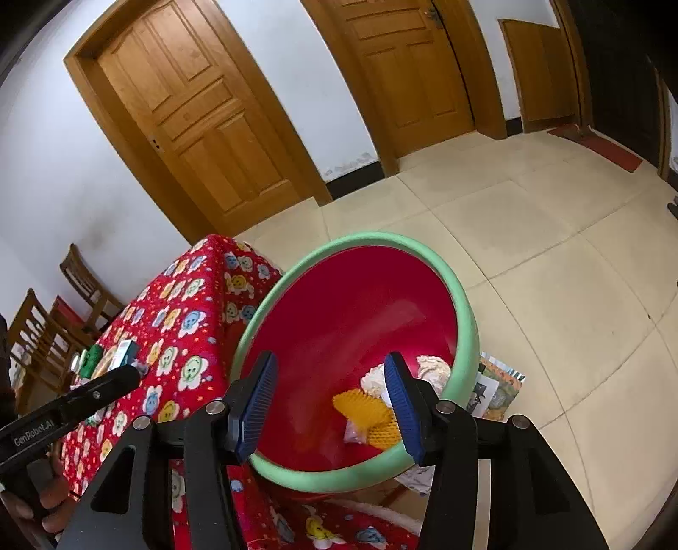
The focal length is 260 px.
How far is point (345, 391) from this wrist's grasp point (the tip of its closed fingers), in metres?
0.304

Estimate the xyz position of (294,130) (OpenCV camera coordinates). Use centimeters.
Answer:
(-20.6, -85.3, 120.6)

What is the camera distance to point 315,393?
367mm

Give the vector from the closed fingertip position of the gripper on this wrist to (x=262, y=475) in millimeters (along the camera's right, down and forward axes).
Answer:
(-52, 98, 20)

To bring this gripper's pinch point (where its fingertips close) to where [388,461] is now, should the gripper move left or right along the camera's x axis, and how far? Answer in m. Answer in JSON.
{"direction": "right", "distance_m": 0.031}

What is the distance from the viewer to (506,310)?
670mm

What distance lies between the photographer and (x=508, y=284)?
28.30 inches

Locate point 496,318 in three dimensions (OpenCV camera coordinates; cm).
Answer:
(48.9, 8.6, 67.3)

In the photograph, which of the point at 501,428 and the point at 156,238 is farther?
the point at 156,238

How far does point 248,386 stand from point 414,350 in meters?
0.333

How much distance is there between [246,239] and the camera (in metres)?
1.700

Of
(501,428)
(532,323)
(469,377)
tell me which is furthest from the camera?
(532,323)

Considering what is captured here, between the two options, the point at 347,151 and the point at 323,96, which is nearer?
the point at 323,96

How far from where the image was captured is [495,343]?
62.7 cm

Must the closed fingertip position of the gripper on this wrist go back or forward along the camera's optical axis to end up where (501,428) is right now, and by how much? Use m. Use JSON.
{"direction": "back", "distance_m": 0.065}

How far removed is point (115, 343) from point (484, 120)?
2189mm

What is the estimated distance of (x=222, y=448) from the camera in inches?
2.43

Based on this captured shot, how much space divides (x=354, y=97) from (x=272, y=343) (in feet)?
4.480

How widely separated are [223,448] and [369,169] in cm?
158.3

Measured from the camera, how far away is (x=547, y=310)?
1.953ft

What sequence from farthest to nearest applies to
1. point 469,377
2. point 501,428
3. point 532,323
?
point 532,323
point 469,377
point 501,428

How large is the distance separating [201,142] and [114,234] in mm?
921

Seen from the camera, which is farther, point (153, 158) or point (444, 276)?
point (153, 158)

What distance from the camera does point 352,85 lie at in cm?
106.3

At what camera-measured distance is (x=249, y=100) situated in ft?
3.906

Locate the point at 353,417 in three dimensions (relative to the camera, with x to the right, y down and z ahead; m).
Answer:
(0.030, 0.194, 0.362)

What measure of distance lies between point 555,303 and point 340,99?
4.387 ft
